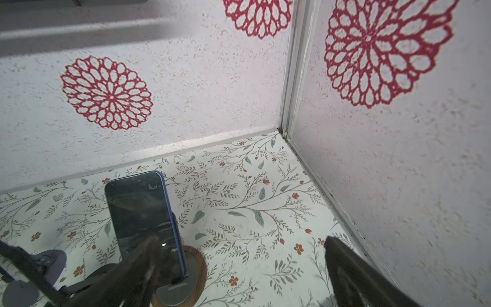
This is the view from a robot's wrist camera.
if the hand moves 20 centimeters straight ahead, does it still fall short of the phone stand at <183, 293>
Return a boolean.
Answer:
False
Please give the horizontal and the vertical move that line up the jaws with the phone stand at <183, 293>. I need it in centimeters.
Answer:
9.7 centimeters left, 22.5 centimeters down.
